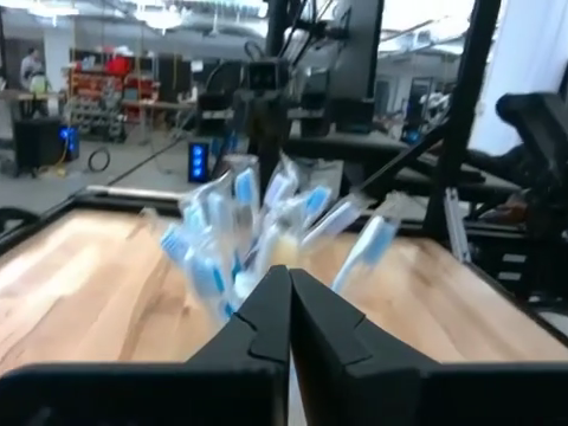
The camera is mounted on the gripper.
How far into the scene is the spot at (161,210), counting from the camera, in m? roughly 0.547 meters
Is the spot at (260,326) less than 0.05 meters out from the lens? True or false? false
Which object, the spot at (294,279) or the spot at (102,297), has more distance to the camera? the spot at (102,297)
